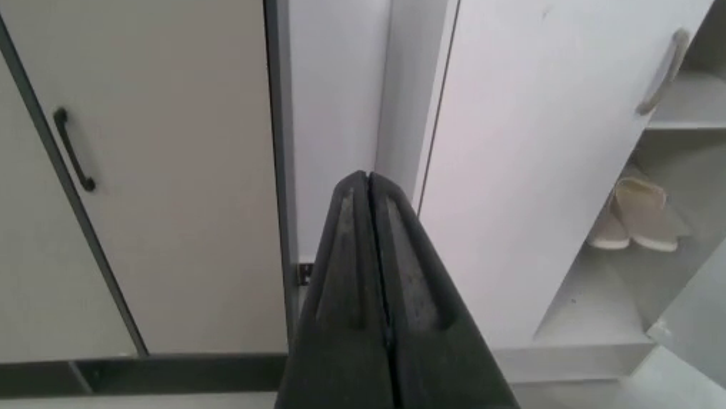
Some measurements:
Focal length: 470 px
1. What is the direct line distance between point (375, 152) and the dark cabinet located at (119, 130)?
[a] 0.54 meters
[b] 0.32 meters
a
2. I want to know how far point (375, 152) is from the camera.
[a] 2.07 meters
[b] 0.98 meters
b
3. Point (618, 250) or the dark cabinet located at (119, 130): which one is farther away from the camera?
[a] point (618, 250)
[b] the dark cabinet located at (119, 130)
a
